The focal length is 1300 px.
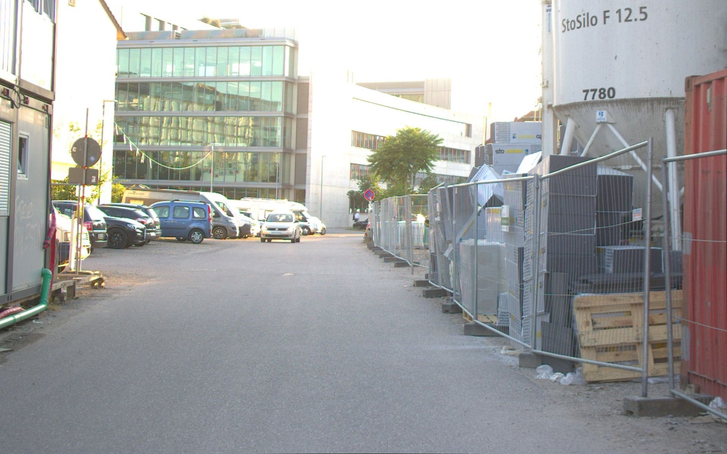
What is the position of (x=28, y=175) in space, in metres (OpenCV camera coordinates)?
(-4.46, -0.62, 17.41)

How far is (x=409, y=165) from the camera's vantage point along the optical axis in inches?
2779

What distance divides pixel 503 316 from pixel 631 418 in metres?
7.05

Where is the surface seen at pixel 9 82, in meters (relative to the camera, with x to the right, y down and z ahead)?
(-4.32, -1.71, 15.97)

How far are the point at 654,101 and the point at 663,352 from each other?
3.34m

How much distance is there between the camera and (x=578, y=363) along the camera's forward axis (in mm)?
11988

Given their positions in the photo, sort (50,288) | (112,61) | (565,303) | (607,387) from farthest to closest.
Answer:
(112,61), (50,288), (565,303), (607,387)

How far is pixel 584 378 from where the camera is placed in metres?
11.7

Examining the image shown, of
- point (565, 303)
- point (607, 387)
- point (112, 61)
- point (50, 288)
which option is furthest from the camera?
point (112, 61)

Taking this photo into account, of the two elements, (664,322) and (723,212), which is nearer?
(723,212)

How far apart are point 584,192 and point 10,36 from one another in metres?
7.49

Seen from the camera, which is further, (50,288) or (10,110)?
(50,288)

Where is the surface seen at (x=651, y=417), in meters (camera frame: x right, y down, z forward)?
(2.40, 1.60, 10.74)

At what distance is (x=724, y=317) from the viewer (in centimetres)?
1006

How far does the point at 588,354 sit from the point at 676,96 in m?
3.54

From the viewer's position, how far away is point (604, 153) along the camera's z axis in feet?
48.5

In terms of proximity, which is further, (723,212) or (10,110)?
(10,110)

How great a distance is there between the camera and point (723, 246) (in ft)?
33.2

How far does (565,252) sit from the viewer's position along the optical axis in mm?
12763

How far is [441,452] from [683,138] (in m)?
6.40

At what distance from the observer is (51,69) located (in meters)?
18.5

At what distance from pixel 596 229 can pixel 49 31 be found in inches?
353

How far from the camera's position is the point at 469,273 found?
1966 cm
